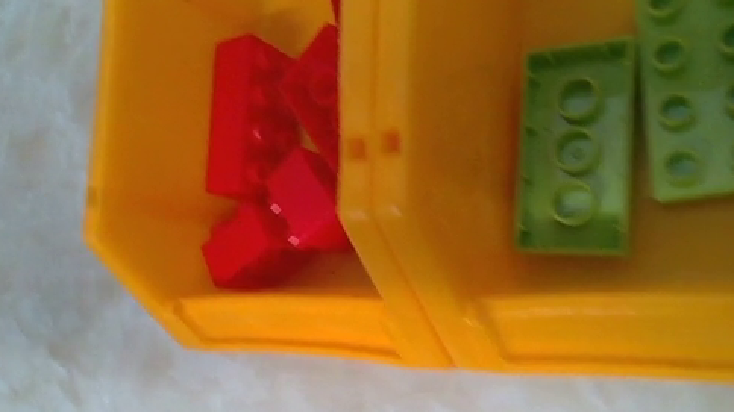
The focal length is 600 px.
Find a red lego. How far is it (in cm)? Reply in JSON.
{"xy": [252, 135], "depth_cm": 23.5}
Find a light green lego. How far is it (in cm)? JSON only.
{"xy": [580, 90], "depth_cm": 18.0}
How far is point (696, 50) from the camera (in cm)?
16.2
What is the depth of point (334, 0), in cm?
22.4
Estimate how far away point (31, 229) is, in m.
0.387
